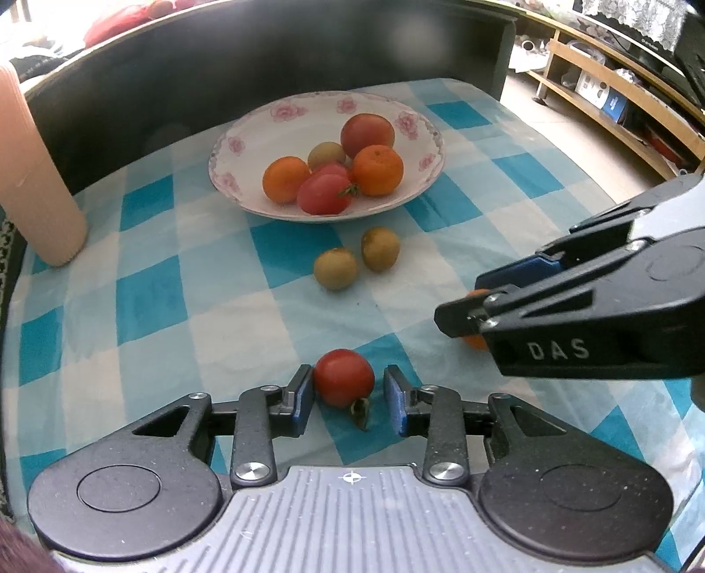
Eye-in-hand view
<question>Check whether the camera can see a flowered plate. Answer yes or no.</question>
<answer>Yes.</answer>
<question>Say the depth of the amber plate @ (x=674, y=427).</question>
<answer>Can't see any amber plate.</answer>
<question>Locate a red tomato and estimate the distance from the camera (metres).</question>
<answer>(x=344, y=377), 0.145m</answer>
